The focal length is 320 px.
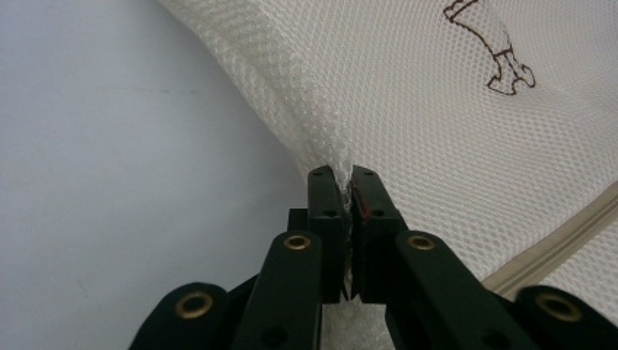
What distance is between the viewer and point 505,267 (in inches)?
6.44

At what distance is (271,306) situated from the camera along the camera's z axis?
5.6cm

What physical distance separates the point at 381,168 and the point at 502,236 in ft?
0.248

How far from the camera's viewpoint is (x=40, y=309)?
10.8 cm

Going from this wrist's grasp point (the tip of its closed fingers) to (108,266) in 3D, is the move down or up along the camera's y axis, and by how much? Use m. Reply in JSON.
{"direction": "down", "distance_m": 0.026}

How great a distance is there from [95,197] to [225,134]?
0.061m

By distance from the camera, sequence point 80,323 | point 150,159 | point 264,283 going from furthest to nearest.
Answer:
point 150,159 > point 80,323 > point 264,283

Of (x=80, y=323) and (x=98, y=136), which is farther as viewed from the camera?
(x=98, y=136)

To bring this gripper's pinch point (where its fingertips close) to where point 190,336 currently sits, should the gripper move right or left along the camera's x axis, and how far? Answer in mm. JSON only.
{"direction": "left", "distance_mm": 30}

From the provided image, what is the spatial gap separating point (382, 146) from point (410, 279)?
0.120 metres

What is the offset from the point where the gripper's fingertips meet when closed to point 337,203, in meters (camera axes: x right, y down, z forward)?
(-0.002, 0.000, -0.027)

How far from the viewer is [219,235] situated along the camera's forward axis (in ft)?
0.427

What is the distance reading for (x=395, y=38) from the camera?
0.209m

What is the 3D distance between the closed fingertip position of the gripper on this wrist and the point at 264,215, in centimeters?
3.9

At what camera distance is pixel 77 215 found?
0.124 metres

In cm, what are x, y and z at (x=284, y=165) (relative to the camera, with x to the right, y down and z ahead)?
(-1.1, -0.5, 15.0)

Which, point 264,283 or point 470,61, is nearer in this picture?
point 264,283

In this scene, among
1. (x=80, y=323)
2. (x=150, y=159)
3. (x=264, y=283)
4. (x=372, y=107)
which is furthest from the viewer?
(x=372, y=107)

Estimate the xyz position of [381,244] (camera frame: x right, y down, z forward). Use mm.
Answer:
(18, 18, 81)

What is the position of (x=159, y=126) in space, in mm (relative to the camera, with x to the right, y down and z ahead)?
(-72, -24, 151)

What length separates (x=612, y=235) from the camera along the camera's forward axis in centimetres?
18.2

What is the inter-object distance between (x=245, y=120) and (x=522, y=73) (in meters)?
0.210

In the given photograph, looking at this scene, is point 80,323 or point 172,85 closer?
point 80,323

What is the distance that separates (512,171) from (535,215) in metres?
0.029

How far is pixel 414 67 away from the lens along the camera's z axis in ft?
0.679

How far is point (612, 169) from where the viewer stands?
20.3 cm

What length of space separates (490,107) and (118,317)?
0.236 metres
